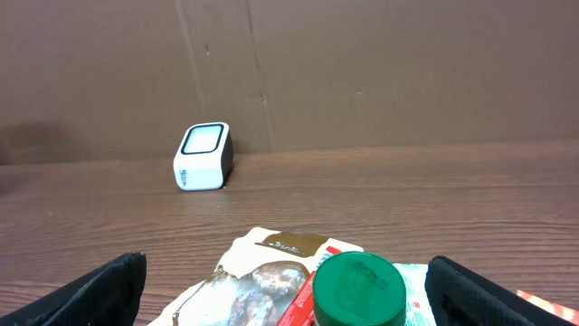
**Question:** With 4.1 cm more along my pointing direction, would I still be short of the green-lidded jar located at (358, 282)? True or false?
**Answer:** True.

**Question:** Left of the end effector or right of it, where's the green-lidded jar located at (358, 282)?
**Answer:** right

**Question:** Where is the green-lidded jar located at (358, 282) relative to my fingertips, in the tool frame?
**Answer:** Right by 5.1 cm, then down by 9.4 cm, then forward by 8.3 cm.

